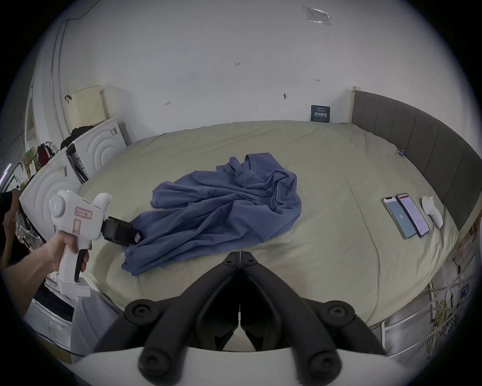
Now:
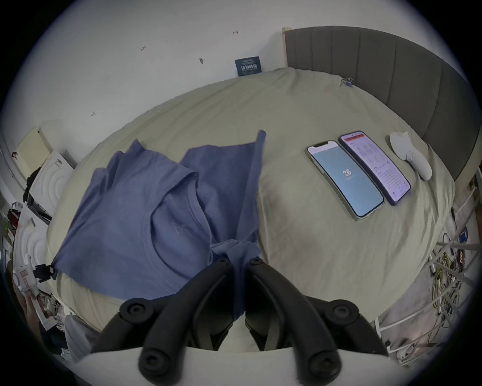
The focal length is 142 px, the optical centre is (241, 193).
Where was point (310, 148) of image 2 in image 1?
[384, 199]
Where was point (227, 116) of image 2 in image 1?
[331, 162]
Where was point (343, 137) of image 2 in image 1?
[399, 196]
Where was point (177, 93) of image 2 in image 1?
[256, 117]
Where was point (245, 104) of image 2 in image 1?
[340, 156]
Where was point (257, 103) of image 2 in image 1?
[348, 158]
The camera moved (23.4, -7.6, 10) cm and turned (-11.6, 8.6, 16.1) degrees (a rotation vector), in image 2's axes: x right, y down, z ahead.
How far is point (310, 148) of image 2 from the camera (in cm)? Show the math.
Same point in image 1: (384, 199)
Lens distortion: too large to triangulate
Depth by eye: about 21.6 cm
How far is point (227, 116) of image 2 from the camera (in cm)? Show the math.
Same point in image 1: (331, 162)
Lens distortion: too large to triangulate
Depth by eye: about 32.8 cm
